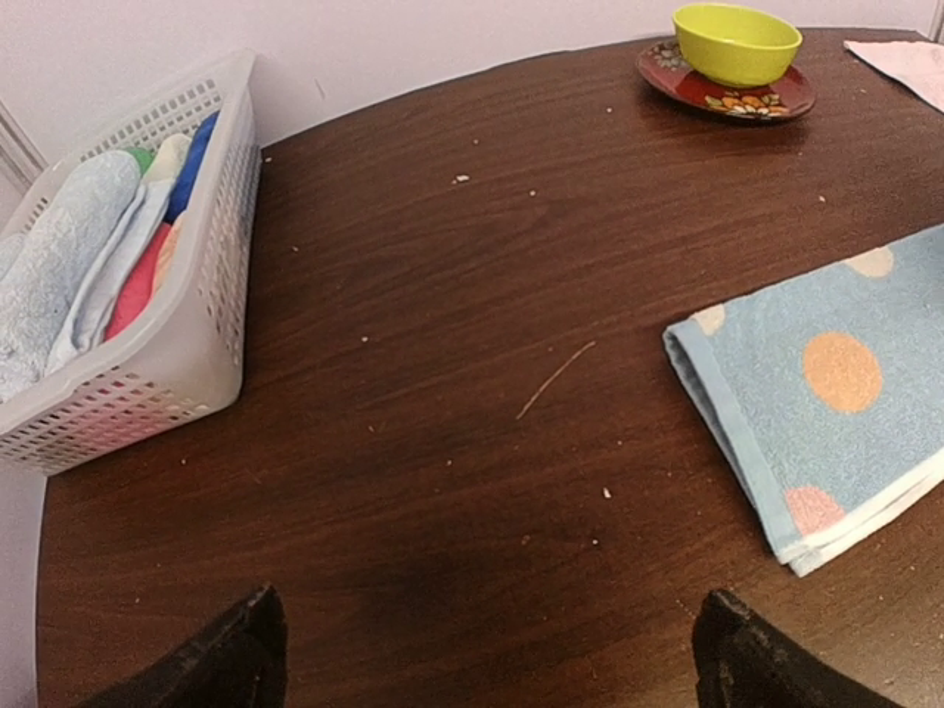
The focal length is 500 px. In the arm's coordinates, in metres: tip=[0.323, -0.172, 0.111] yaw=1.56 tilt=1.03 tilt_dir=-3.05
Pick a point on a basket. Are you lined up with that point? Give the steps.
Basket: pixel (168, 372)
Where the gripper would land if lowered vertically: (530, 645)
Error right in the image ~ -0.158 m
Error up in the image ~ 0.101 m
Image right, in the arm's axes = (cos(yaw), sin(yaw)) = (cos(1.56), sin(1.56)) = (0.011, 1.000)
Image up, in the arm's axes = (-sin(yaw), cos(yaw)) = (-1.000, 0.011)
Move = error right * image right + error up * image up = -0.158 * (0.011, 1.000) + 0.101 * (-1.000, 0.011) = (-0.103, -0.157) m
Target = tip + move = (0.323, -0.172) + (-0.103, -0.157) = (0.220, -0.329) m
Length of the move = sqrt((-0.103)**2 + (-0.157)**2) = 0.188 m
Lined up (within 0.02 m)? 0.188 >= 0.02, so no
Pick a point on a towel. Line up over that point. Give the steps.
Towel: pixel (811, 375)
Where the gripper would land if lowered vertically: (530, 645)
Error right in the image ~ 0.140 m
Error up in the image ~ 0.104 m
Image right, in the arm's axes = (cos(yaw), sin(yaw)) = (cos(1.56), sin(1.56)) = (0.011, 1.000)
Image up, in the arm's axes = (-sin(yaw), cos(yaw)) = (-1.000, 0.011)
Move = error right * image right + error up * image up = 0.140 * (0.011, 1.000) + 0.104 * (-1.000, 0.011) = (-0.102, 0.141) m
Target = tip + move = (0.323, -0.172) + (-0.102, 0.141) = (0.221, -0.031) m
Length of the move = sqrt((-0.102)**2 + 0.141**2) = 0.174 m
Lined up before the move (within 0.02 m)? 0.174 >= 0.02, so no
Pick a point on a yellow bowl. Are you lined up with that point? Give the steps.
Yellow bowl: pixel (742, 47)
Where the gripper would land if lowered vertically: (530, 645)
Error right in the image ~ 0.186 m
Error up in the image ~ 0.353 m
Image right, in the arm's axes = (cos(yaw), sin(yaw)) = (cos(1.56), sin(1.56)) = (0.011, 1.000)
Image up, in the arm's axes = (-sin(yaw), cos(yaw)) = (-1.000, 0.011)
Move = error right * image right + error up * image up = 0.186 * (0.011, 1.000) + 0.353 * (-1.000, 0.011) = (-0.351, 0.190) m
Target = tip + move = (0.323, -0.172) + (-0.351, 0.190) = (-0.028, 0.018) m
Length of the move = sqrt((-0.351)**2 + 0.190**2) = 0.399 m
Lined up (within 0.02 m)? 0.399 >= 0.02, so no
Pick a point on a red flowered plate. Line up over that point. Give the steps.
Red flowered plate: pixel (788, 96)
Where the gripper would land if lowered vertically: (530, 645)
Error right in the image ~ 0.243 m
Error up in the image ~ 0.368 m
Image right, in the arm's axes = (cos(yaw), sin(yaw)) = (cos(1.56), sin(1.56)) = (0.011, 1.000)
Image up, in the arm's axes = (-sin(yaw), cos(yaw)) = (-1.000, 0.011)
Move = error right * image right + error up * image up = 0.243 * (0.011, 1.000) + 0.368 * (-1.000, 0.011) = (-0.365, 0.247) m
Target = tip + move = (0.323, -0.172) + (-0.365, 0.247) = (-0.042, 0.075) m
Length of the move = sqrt((-0.365)**2 + 0.247**2) = 0.441 m
Lined up before the move (within 0.02 m)? 0.441 >= 0.02, so no
